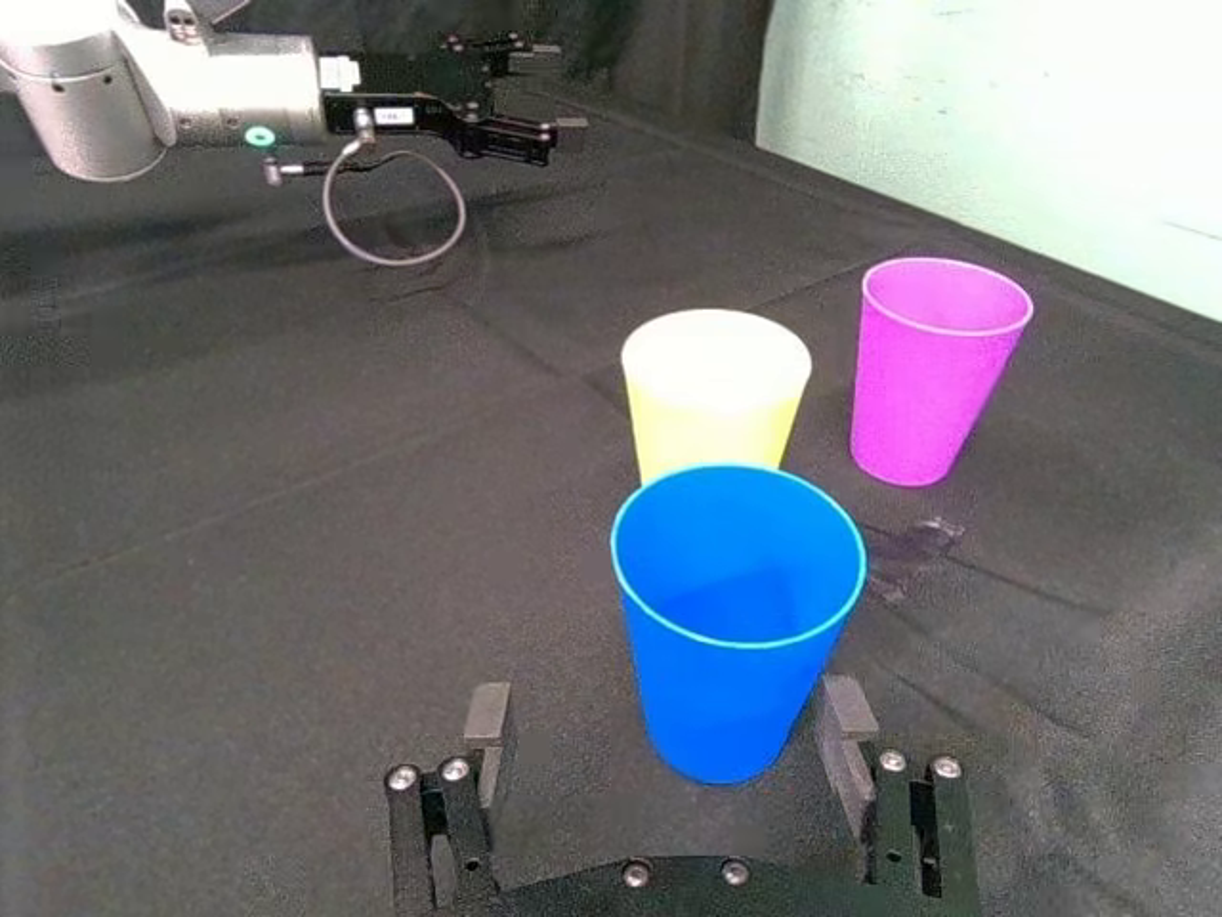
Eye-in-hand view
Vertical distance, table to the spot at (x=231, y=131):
3.9 inches
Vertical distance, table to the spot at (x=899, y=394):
2.0 inches
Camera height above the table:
8.6 inches
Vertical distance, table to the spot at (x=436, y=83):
4.4 inches
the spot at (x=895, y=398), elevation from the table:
1.8 inches
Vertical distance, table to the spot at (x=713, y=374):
2.5 inches
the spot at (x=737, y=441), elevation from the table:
2.7 inches
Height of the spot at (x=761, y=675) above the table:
2.6 inches
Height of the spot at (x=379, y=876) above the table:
0.0 inches
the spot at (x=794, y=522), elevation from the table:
2.7 inches
